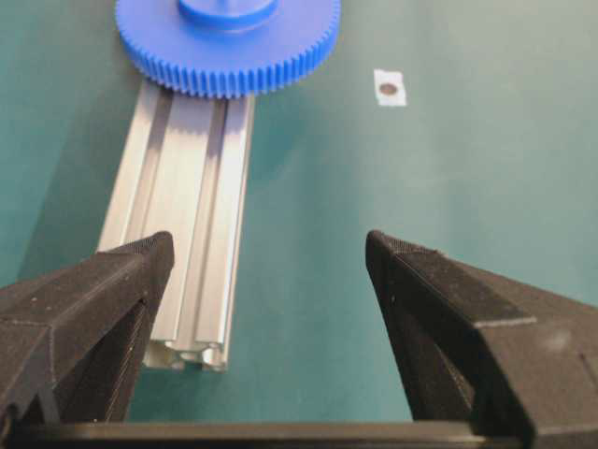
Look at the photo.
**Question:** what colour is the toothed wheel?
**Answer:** the toothed wheel is blue.

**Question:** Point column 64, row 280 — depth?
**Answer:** Approx. 11.9 cm

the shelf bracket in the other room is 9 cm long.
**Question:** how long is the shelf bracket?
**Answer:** 9 cm

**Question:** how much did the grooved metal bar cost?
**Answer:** i can't tell what the metal bar cost from a photo.

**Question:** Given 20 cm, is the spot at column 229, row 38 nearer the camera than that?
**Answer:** Nope

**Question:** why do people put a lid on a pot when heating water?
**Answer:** a lid keeps the heat in, so the water boils faster.

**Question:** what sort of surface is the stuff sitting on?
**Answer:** a flat, dull green surface

